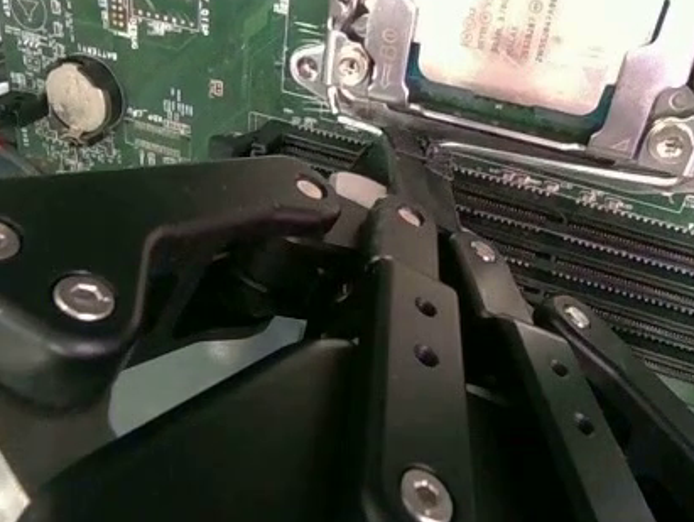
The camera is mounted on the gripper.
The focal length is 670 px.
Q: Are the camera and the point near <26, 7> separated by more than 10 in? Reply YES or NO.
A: NO.
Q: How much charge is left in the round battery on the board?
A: I can't tell how much charge the battery has left from a photo.
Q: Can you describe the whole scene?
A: Black gripper fingers with metal screws fill the lower part of the view, in front of a green circuit board. A processor in a metal frame sits at the upper right, with rows of dark memory slots below it. A round coin battery is in its holder at the upper left.
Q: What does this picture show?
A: A black robotic gripper is reaching over a green computer motherboard, close to its memory slots.
